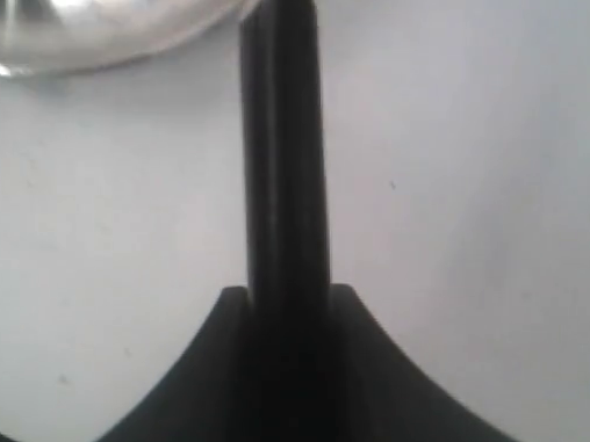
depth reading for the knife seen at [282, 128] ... 100 millimetres.
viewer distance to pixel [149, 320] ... 252 millimetres.
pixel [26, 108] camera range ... 242 millimetres.
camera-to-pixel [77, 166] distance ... 245 millimetres.
